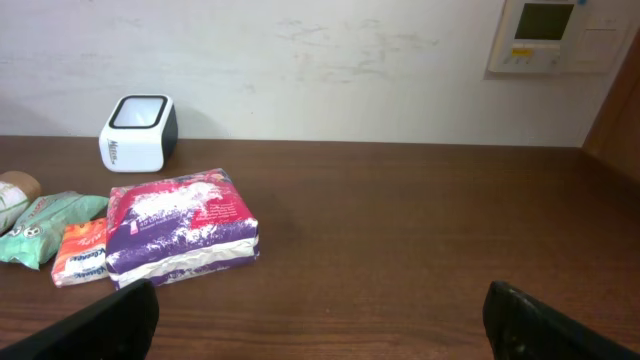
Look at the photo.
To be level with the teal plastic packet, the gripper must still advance 6.9 inches.
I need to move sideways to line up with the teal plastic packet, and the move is 10.6 inches to the left.
